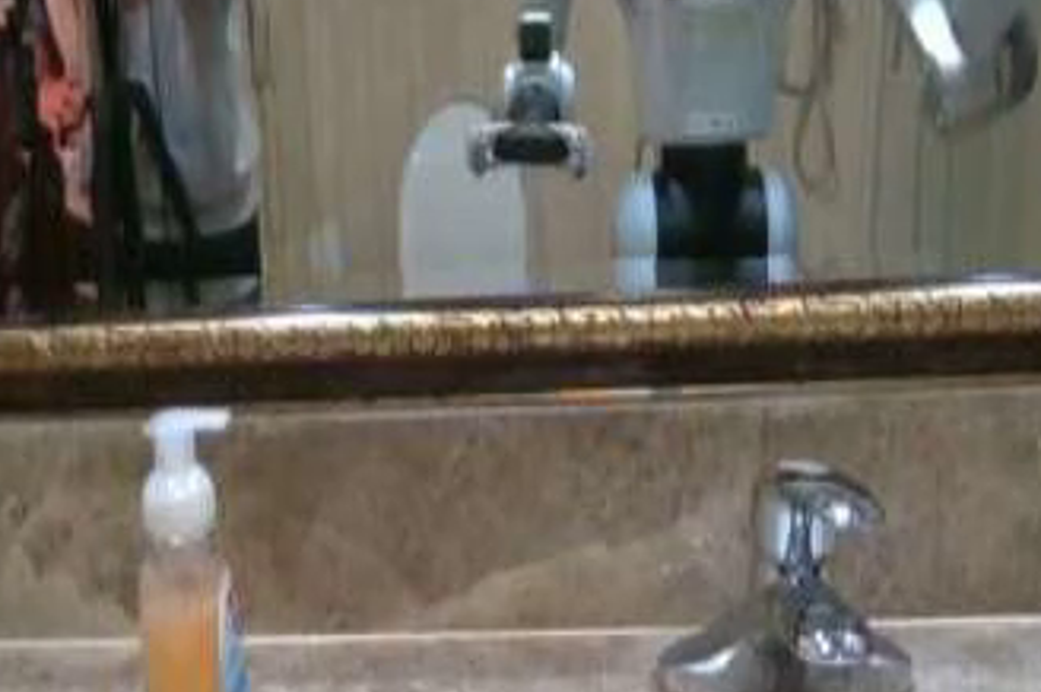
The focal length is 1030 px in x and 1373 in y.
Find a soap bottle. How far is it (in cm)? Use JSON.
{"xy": [195, 674], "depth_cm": 51.0}
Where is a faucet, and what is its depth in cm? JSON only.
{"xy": [788, 645], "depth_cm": 48.9}
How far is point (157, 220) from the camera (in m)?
1.46
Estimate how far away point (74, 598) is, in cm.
62.4
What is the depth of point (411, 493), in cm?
60.0
